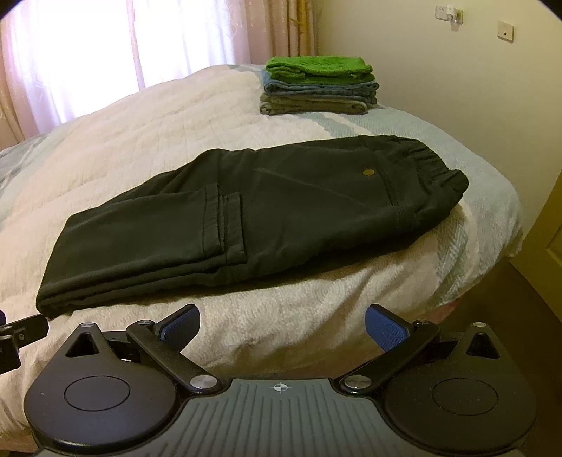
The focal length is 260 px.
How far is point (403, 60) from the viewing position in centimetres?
119.2

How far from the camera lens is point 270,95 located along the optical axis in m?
0.56

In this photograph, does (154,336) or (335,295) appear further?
(335,295)

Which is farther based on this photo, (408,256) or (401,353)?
(408,256)

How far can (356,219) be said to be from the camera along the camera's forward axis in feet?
0.83

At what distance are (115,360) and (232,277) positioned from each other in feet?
0.60

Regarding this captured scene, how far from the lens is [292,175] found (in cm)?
32.6

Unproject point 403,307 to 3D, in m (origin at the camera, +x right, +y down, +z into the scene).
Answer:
(0.139, 0.076, 0.271)

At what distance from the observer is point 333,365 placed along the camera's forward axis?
270 millimetres

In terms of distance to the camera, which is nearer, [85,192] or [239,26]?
[85,192]

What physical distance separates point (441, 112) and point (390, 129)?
1.03 meters

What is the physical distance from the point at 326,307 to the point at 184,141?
1.601 feet

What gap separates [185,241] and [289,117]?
0.44m

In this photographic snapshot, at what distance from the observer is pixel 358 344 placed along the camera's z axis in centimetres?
26.5

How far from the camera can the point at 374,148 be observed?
347mm

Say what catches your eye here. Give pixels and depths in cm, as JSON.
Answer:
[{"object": "pale quilted blanket", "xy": [168, 116], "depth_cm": 68.5}]

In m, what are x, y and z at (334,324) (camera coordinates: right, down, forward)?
(0.050, 0.082, 0.242)

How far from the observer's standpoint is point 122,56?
46.87 inches
